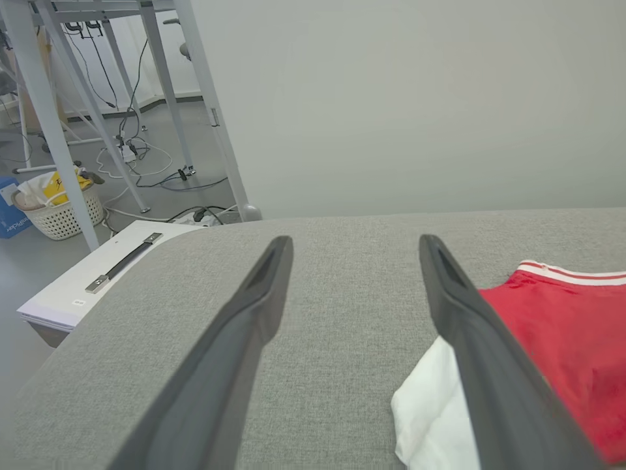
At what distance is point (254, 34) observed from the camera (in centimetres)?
51.0

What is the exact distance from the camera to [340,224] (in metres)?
0.409

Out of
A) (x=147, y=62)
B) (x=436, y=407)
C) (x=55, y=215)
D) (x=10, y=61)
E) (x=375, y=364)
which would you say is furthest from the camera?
(x=147, y=62)

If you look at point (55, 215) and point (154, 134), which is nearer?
point (55, 215)

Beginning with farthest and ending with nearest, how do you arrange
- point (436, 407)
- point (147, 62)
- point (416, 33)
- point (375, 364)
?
1. point (147, 62)
2. point (416, 33)
3. point (375, 364)
4. point (436, 407)

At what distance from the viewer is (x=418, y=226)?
378mm

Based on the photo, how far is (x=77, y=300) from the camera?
2.161 ft

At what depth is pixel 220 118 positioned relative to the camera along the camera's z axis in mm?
615

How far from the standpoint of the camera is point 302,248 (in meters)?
0.370

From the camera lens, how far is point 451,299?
75mm

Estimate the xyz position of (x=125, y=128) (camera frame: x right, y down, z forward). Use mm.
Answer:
(-1284, -731, 2254)

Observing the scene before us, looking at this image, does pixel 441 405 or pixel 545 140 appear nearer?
pixel 441 405

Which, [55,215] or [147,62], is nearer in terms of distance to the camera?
[55,215]

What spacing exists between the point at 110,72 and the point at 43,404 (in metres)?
2.762

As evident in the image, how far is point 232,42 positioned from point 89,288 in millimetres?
554

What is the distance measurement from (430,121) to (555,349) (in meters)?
0.429

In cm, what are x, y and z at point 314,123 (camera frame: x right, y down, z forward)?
(0.3, -20.6, 58.0)

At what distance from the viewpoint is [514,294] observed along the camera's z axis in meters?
0.252

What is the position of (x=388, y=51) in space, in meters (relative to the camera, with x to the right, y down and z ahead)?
(0.118, -0.291, 0.482)

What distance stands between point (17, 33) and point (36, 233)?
2.789ft

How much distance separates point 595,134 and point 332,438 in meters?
0.627

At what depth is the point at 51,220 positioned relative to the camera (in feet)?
3.882

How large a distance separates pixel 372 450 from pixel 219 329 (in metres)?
0.169
